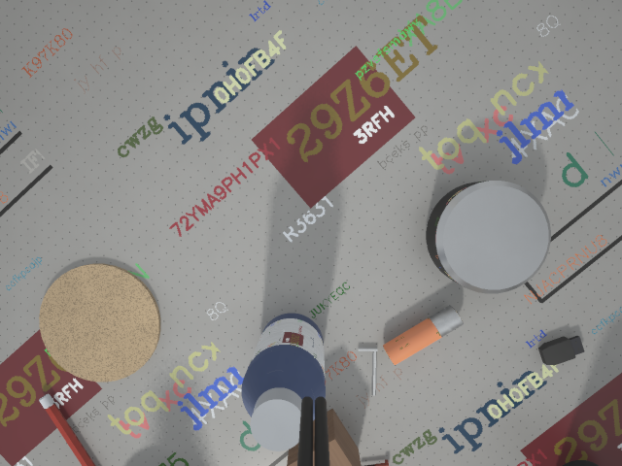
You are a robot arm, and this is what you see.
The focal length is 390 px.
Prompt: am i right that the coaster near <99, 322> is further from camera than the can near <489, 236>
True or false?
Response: true

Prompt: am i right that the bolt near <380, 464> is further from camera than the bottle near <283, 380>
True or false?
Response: true

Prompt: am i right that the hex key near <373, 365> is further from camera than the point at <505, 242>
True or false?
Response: true

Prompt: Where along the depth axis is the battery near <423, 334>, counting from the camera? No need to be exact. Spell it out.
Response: thirty-one centimetres

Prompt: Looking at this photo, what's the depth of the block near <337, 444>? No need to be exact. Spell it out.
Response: twenty-nine centimetres

